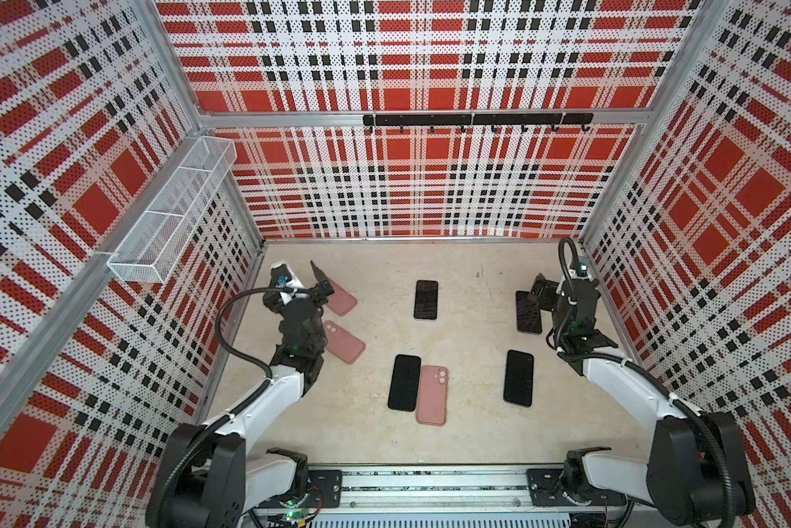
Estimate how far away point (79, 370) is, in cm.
59.5
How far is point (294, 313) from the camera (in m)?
0.615
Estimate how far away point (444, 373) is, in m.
0.919
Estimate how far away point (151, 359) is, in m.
0.764
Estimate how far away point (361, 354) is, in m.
0.957
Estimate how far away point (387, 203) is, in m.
1.179
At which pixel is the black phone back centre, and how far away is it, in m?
(426, 293), 1.069 m
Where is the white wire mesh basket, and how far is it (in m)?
(156, 243), 0.711 m
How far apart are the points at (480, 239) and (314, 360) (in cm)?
84.6
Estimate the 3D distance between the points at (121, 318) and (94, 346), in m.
0.072
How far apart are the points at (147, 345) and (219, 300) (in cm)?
29.7
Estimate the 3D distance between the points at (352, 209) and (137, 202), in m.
0.608
